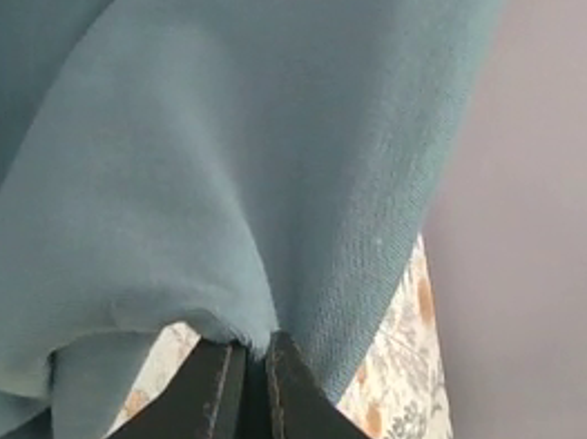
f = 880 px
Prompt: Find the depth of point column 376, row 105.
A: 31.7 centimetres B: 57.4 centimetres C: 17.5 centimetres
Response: C: 17.5 centimetres

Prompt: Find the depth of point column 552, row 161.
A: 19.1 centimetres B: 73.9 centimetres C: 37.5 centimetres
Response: B: 73.9 centimetres

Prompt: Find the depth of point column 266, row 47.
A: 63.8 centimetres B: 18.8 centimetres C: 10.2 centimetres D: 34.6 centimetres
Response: B: 18.8 centimetres

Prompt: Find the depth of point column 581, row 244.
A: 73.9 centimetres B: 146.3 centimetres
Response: A: 73.9 centimetres

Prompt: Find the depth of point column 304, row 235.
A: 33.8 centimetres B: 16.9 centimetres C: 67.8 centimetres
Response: B: 16.9 centimetres

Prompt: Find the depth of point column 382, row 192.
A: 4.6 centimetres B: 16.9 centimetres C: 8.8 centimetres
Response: B: 16.9 centimetres

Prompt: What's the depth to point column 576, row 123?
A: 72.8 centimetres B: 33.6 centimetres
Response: A: 72.8 centimetres

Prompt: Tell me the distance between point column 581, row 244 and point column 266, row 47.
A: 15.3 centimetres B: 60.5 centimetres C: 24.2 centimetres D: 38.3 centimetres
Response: B: 60.5 centimetres

